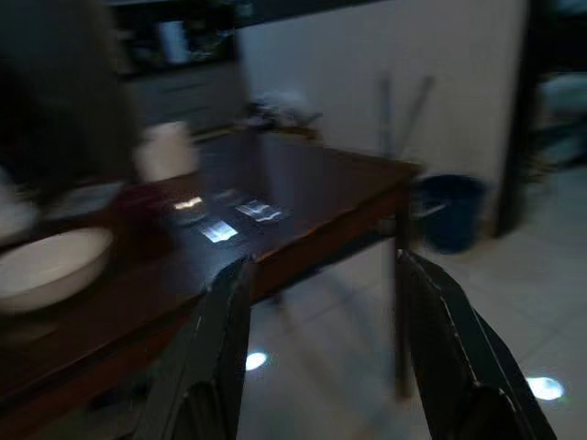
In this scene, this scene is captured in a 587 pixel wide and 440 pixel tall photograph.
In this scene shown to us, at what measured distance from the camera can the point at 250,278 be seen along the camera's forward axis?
0.340 feet

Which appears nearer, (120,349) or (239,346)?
(239,346)

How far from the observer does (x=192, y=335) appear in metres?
0.077

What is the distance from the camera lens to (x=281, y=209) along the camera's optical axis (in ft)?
2.050

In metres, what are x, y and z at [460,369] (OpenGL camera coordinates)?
(0.031, -0.028, -0.070)

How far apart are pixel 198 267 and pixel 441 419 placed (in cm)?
45.2

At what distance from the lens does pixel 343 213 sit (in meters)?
0.581

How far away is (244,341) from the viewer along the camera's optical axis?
0.309 ft

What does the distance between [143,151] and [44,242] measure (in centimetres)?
38.3

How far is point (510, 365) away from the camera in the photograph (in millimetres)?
69

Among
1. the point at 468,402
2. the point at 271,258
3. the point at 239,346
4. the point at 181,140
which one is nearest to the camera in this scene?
the point at 468,402

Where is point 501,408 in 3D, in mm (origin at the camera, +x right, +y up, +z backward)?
(35, -32, -63)

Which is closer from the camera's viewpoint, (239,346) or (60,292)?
(239,346)

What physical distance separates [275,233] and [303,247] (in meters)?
0.048

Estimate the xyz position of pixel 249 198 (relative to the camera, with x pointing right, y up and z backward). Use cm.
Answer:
(-8.9, 4.0, -69.3)

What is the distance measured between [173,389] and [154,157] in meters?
0.880

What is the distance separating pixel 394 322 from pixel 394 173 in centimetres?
36.9

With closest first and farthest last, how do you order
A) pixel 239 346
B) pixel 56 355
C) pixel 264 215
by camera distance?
pixel 239 346, pixel 56 355, pixel 264 215

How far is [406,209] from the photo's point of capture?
717mm

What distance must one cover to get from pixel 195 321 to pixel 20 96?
3.776ft

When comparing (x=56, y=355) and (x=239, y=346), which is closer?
(x=239, y=346)

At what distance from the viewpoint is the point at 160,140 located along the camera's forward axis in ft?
2.838

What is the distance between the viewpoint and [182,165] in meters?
0.907
